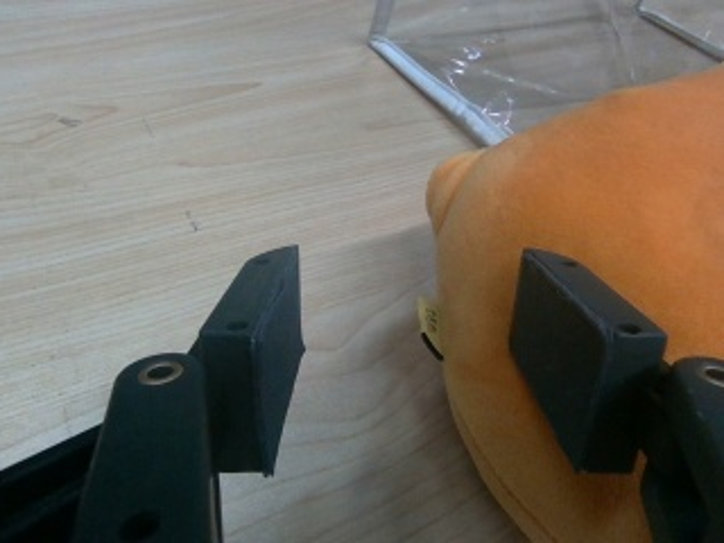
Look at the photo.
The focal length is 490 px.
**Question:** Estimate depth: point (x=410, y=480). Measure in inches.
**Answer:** I'd say 6 inches.

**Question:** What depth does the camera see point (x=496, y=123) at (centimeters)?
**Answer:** 25 centimeters or so.

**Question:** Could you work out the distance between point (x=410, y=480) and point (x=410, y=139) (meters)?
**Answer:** They're about 0.16 meters apart.

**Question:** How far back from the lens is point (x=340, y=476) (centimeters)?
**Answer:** Point (x=340, y=476) sits about 14 centimeters away.

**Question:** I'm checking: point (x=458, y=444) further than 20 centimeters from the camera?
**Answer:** nope

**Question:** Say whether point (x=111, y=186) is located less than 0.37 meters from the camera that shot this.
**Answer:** yep

